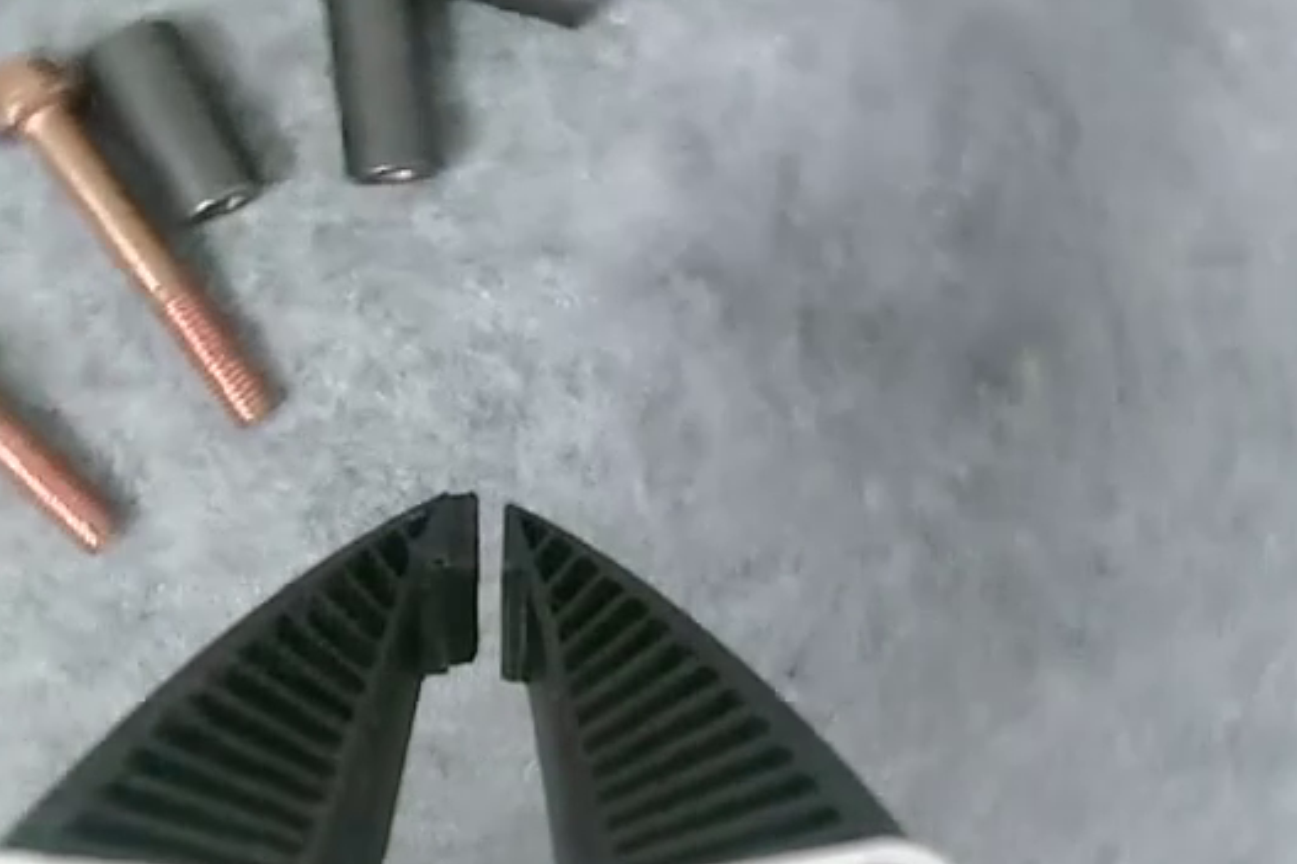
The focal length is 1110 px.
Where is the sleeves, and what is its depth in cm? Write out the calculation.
Location: (385, 77)
Endpoints: (336, 85), (421, 72)
Apparent size = sqrt((421 - 336)^2 + (85 - 72)^2) = 86 px
True size: about 1.5 cm
Depth = focal length * true size / apparent size = 1110 * 1.5 / 86 = 19.4 cm
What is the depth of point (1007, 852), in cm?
22.9
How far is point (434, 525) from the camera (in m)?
0.123
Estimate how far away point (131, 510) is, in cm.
21.0
